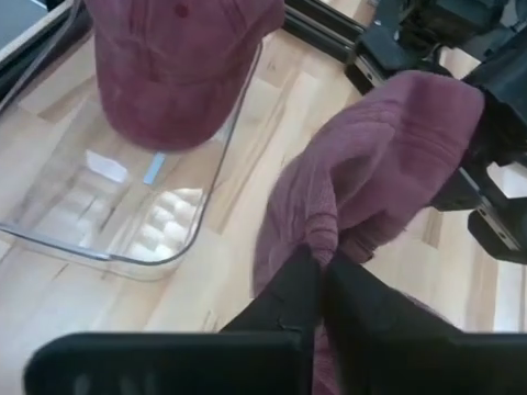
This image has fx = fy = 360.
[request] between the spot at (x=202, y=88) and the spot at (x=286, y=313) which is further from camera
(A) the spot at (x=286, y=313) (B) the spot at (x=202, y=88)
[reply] (B) the spot at (x=202, y=88)
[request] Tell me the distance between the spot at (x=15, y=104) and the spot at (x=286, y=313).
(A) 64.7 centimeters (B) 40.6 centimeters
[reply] (B) 40.6 centimeters
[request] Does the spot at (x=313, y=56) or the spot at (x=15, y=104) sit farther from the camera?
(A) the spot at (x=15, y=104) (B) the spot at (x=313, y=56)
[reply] (B) the spot at (x=313, y=56)
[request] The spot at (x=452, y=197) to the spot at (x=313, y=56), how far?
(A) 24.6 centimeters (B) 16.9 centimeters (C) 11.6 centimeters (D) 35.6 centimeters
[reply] (D) 35.6 centimeters
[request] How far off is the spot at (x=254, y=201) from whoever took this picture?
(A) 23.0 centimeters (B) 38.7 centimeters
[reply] (B) 38.7 centimeters
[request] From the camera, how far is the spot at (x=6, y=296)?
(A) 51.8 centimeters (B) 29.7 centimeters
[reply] (B) 29.7 centimeters
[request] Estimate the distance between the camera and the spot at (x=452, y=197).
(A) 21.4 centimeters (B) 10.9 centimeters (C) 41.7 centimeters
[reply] (A) 21.4 centimeters
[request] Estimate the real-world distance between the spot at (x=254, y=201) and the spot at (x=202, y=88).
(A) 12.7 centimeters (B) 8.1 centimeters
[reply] (A) 12.7 centimeters
